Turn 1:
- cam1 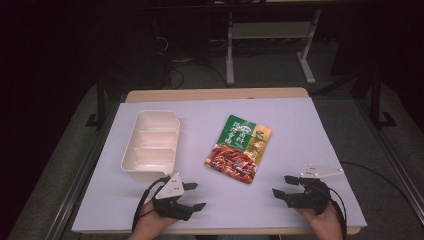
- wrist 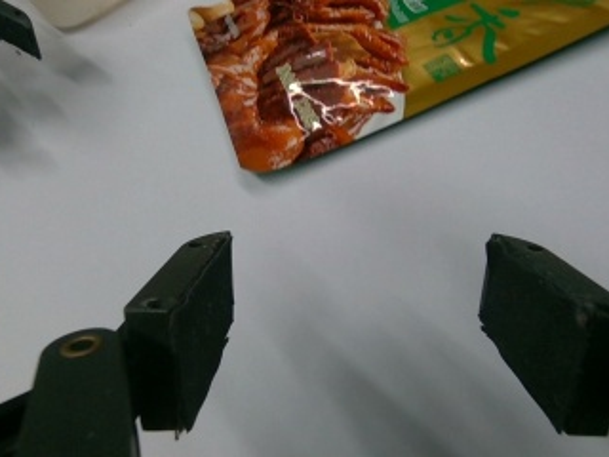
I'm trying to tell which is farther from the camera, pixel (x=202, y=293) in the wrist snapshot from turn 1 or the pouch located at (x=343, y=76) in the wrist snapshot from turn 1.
Between pixel (x=202, y=293) in the wrist snapshot from turn 1 and the pouch located at (x=343, y=76) in the wrist snapshot from turn 1, the more distant from the lens is the pouch located at (x=343, y=76) in the wrist snapshot from turn 1.

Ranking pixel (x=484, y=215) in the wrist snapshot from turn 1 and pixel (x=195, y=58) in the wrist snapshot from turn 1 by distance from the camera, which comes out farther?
Of the pair pixel (x=484, y=215) in the wrist snapshot from turn 1 and pixel (x=195, y=58) in the wrist snapshot from turn 1, the one farther out is pixel (x=195, y=58) in the wrist snapshot from turn 1.

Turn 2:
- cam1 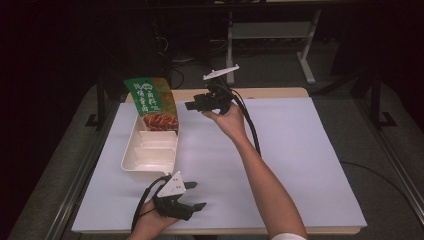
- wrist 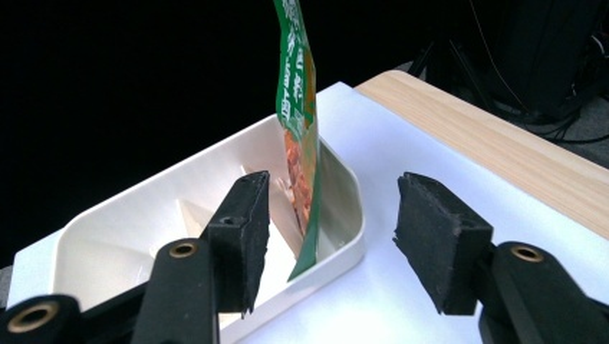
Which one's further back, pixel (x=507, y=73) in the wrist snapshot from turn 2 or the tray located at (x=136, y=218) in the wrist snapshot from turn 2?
Checking pixel (x=507, y=73) in the wrist snapshot from turn 2 against the tray located at (x=136, y=218) in the wrist snapshot from turn 2, the farther from the camera turns out to be pixel (x=507, y=73) in the wrist snapshot from turn 2.

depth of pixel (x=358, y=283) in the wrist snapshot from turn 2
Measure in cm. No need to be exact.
Seen from the camera, pixel (x=358, y=283) in the wrist snapshot from turn 2 lies at a depth of 27 cm.

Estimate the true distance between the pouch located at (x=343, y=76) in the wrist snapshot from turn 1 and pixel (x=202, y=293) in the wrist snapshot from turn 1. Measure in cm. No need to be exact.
The distance separating the pouch located at (x=343, y=76) in the wrist snapshot from turn 1 and pixel (x=202, y=293) in the wrist snapshot from turn 1 is roughly 15 cm.

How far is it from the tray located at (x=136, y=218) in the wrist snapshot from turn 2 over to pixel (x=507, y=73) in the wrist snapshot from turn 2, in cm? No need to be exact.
The Euclidean distance from the tray located at (x=136, y=218) in the wrist snapshot from turn 2 to pixel (x=507, y=73) in the wrist snapshot from turn 2 measures 135 cm.

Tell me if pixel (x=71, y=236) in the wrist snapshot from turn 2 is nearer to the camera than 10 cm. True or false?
False

